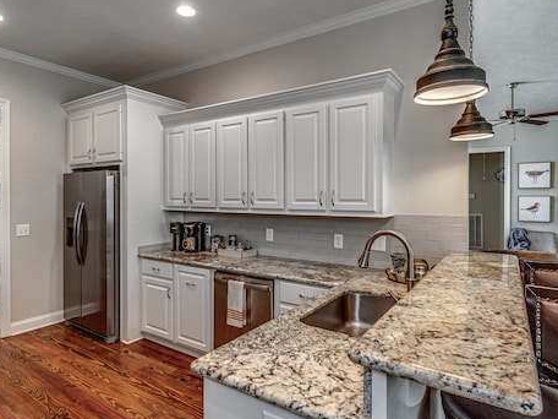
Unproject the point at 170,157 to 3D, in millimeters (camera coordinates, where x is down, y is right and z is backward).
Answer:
(-541, -1135, -3861)

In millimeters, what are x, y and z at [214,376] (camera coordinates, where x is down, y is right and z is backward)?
(506, -196, -1117)

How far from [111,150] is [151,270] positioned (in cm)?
125

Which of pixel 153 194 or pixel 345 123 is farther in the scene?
pixel 153 194

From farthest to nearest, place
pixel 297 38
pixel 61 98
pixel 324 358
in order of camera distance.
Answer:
pixel 61 98
pixel 297 38
pixel 324 358

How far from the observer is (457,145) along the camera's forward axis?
278 cm

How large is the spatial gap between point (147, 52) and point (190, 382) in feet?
10.4

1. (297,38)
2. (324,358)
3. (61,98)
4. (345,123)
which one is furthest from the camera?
(61,98)

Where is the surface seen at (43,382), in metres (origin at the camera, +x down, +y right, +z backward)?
(1.32, -1.80, -2.73)

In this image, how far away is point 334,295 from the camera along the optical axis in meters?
2.06

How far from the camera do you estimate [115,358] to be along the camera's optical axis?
321 cm

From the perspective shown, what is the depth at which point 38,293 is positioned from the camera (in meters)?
3.90

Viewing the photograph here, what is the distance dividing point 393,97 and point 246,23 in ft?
4.57

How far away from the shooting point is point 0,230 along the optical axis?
359 centimetres

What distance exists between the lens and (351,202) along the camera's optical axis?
9.30 feet

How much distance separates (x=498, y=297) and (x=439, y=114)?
6.23 ft

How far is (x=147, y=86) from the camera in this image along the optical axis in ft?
15.0

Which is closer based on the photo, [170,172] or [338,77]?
[338,77]

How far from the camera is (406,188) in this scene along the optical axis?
9.66 ft

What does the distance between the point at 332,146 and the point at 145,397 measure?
2280mm

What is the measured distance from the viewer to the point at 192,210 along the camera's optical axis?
146 inches

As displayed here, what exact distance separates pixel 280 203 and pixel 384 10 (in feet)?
5.59

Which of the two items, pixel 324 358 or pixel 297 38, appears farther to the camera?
pixel 297 38
